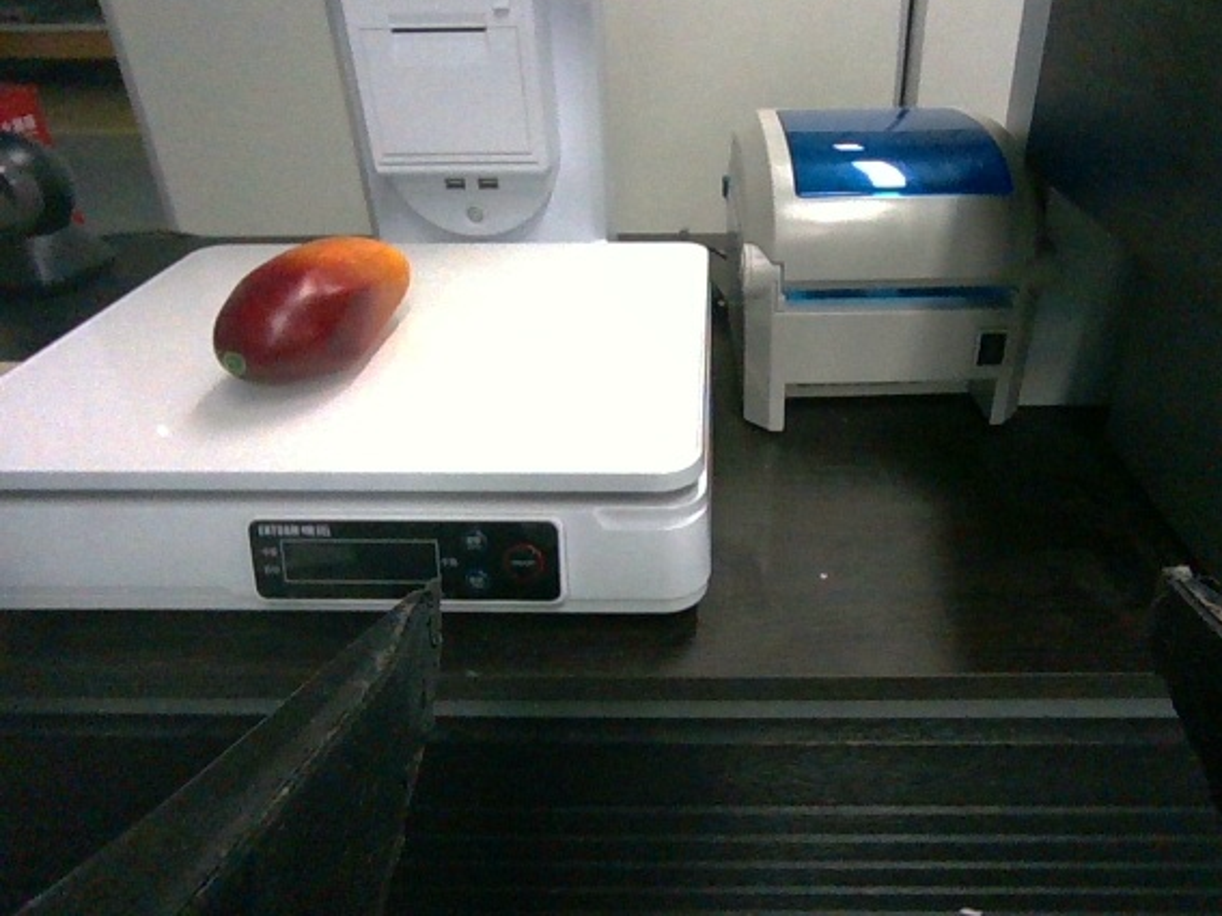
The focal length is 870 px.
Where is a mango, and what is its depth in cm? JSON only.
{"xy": [309, 304], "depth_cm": 39.2}
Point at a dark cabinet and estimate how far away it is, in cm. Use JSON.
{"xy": [1205, 162], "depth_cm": 30.4}
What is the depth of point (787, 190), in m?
0.495
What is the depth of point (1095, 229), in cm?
48.4
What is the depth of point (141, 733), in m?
0.382
